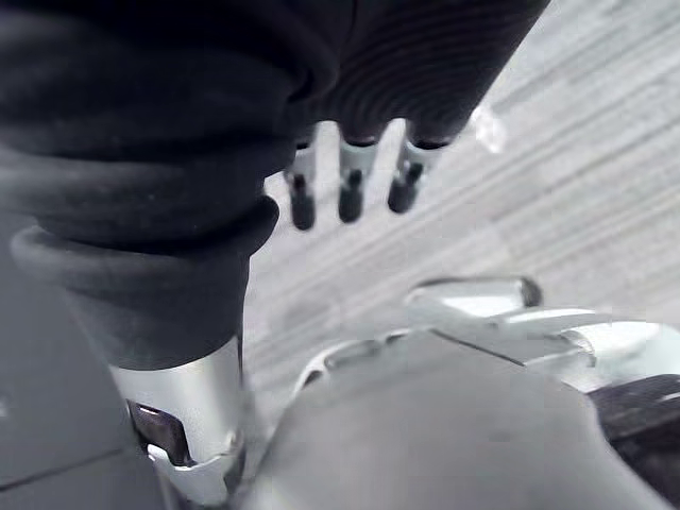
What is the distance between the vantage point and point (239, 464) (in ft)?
0.309

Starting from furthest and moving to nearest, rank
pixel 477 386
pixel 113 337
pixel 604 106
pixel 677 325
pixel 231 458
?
1. pixel 604 106
2. pixel 677 325
3. pixel 477 386
4. pixel 231 458
5. pixel 113 337

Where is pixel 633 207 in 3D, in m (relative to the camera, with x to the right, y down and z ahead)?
(0.422, -0.083, 0.443)

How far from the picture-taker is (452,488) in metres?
0.081

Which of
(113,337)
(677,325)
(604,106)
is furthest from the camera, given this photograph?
(604,106)

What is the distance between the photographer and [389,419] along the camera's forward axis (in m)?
0.099

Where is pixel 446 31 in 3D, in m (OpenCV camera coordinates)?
(0.022, -0.046, 0.062)

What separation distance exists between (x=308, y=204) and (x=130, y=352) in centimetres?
12.9

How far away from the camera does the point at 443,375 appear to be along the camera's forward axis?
0.122 metres

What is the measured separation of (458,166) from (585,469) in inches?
21.46

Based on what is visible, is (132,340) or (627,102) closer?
(132,340)

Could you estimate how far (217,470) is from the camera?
0.082 m

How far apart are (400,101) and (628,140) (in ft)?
1.859

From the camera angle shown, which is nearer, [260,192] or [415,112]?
[260,192]

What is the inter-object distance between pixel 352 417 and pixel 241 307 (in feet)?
0.181

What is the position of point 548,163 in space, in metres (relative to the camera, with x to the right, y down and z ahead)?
(0.337, -0.162, 0.497)

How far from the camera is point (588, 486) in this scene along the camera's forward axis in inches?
4.62

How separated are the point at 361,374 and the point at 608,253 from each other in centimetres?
50.4

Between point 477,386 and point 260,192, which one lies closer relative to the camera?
point 260,192

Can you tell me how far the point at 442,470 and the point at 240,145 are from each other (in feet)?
0.299

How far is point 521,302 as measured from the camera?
494 mm

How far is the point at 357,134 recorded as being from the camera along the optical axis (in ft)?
0.329

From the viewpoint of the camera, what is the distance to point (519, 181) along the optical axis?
51.4 centimetres
